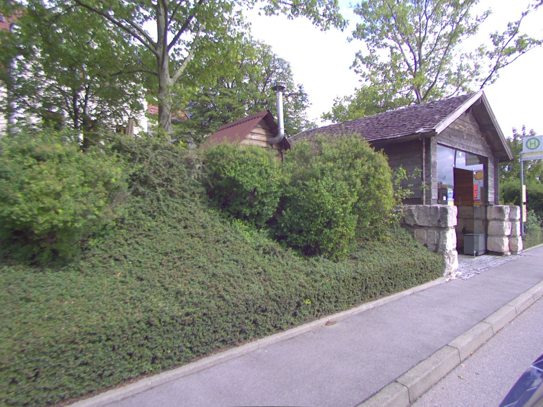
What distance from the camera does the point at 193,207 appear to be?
394 centimetres

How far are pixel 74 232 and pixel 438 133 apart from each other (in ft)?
22.3

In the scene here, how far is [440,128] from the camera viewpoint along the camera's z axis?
6.10m

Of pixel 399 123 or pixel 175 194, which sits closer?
pixel 175 194

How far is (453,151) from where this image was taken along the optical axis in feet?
33.6

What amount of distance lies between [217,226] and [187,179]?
74 cm

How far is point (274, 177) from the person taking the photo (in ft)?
13.7

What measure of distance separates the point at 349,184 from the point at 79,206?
10.2 ft

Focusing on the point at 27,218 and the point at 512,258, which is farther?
the point at 512,258

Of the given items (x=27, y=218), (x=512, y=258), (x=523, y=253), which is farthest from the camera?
(x=523, y=253)

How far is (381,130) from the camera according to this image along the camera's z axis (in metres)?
7.40

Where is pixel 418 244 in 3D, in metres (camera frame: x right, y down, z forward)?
(2.61, 0.69, 5.99)

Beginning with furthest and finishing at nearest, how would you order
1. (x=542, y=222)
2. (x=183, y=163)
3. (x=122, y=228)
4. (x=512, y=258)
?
(x=542, y=222), (x=512, y=258), (x=183, y=163), (x=122, y=228)

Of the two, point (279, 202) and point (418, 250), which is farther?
point (418, 250)

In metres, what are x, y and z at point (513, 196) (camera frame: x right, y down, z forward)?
(8.72, -0.26, 12.19)

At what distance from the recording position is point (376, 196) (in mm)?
4635

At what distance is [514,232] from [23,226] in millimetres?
10689

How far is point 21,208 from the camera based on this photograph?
2.29 meters

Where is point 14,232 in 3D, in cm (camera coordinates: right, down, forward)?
(-200, 22, 263)

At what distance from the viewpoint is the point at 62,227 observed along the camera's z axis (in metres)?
2.46

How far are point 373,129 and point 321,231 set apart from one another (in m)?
4.43

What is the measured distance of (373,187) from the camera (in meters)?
5.16

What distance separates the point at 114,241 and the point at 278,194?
2.05 m
